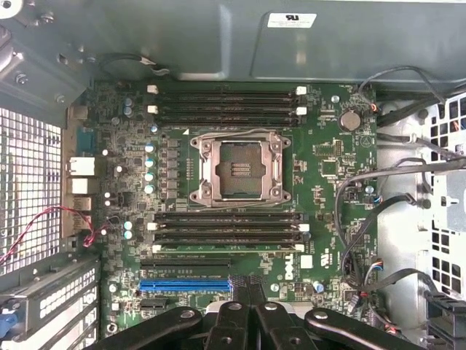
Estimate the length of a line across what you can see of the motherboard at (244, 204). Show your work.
Real span ≈ 24.7 cm
Endpoints: (89, 210), (333, 201)
Span in the image = √((333 − 89)² + (210 − 201)²) = 244 px
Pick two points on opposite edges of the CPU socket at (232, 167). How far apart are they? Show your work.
Real span ≈ 8.4 cm
Endpoints: (200, 168), (282, 167)
Span in the image = √((282 − 200)² + (168 − 167)²) = 82 px
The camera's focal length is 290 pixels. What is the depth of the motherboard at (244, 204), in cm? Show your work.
Depth = focal length × real span / span in the image = 290 × 24.7 / 244 = 29.4 cm
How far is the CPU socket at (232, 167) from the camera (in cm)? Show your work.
Depth = focal length × real span / span in the image = 290 × 8.4 / 82 = 29.7 cm
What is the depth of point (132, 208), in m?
0.29
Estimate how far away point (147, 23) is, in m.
0.19
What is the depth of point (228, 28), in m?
0.20
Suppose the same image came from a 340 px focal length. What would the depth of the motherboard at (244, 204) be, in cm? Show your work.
Depth = focal length × real span / span in the image = 340 × 24.7 / 244 = 34.4 cm
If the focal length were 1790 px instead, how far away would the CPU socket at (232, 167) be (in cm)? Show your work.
Depth = focal length × real span / span in the image = 1790 × 8.4 / 82 = 183.4 cm
